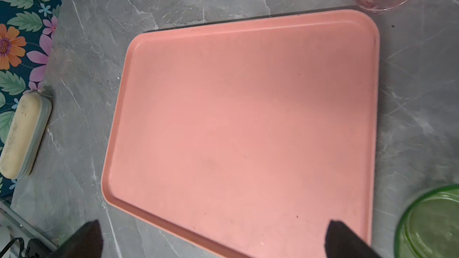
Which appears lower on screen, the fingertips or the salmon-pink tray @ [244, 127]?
the fingertips
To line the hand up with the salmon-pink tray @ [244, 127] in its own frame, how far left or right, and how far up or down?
4.6 cm right, then 8.6 cm down
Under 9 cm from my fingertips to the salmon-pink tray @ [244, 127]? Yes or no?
no
